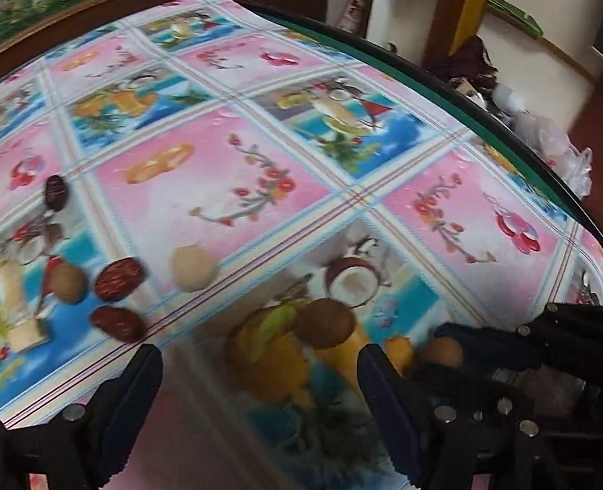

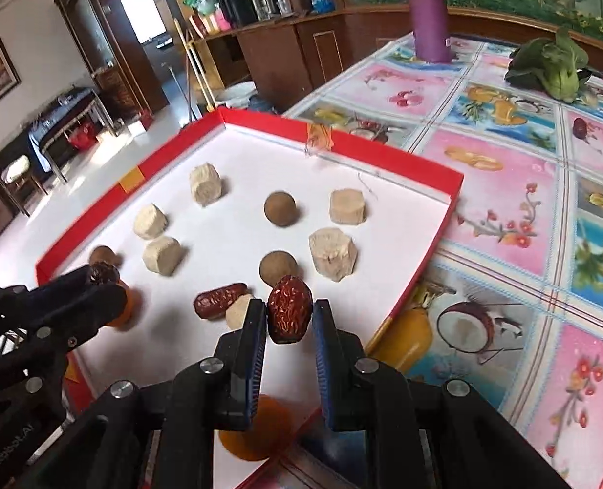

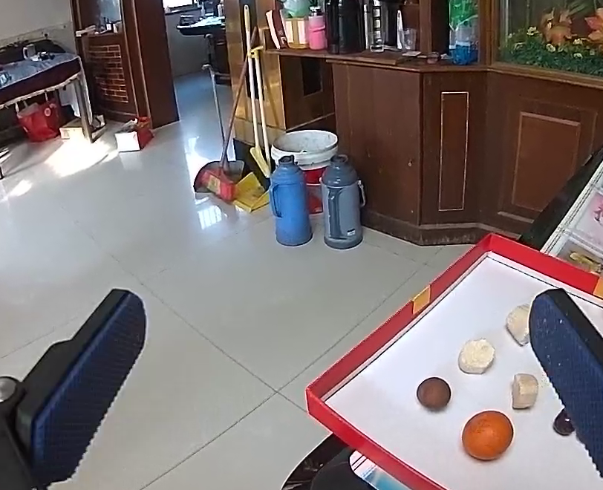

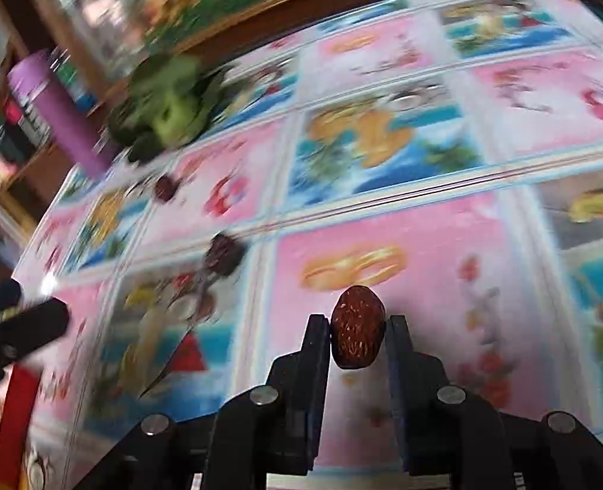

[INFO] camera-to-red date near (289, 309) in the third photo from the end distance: 0.119 m
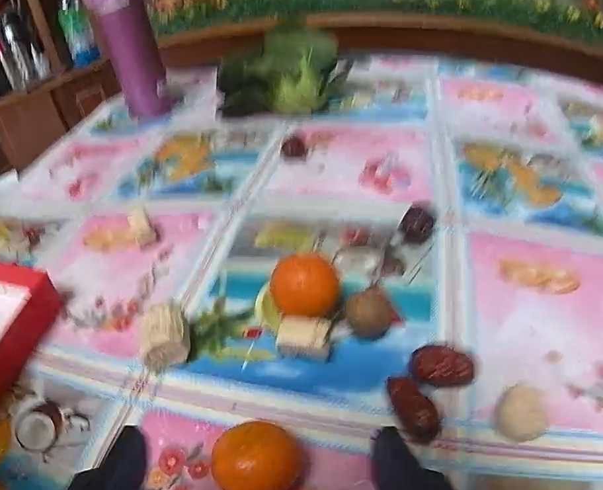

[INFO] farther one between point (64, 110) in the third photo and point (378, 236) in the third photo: point (64, 110) in the third photo
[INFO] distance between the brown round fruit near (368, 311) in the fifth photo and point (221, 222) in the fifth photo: 0.135 m
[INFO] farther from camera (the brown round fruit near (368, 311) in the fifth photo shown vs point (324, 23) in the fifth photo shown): point (324, 23) in the fifth photo shown
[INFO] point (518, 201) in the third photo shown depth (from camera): 1.565 m
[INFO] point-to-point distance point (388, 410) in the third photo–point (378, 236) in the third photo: 1.628 m
